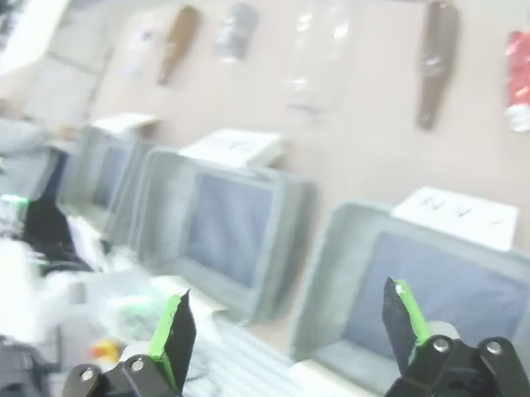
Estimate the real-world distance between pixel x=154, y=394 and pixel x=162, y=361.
2.2 centimetres

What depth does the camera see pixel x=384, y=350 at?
35.5 centimetres

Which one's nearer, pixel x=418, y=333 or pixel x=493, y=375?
pixel x=493, y=375

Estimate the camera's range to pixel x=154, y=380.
8.7 centimetres

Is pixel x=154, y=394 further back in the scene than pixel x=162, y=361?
no

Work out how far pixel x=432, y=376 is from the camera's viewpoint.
7.8 centimetres

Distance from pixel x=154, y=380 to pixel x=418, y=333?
8.3 centimetres

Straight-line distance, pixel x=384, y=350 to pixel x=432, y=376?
31.4 centimetres

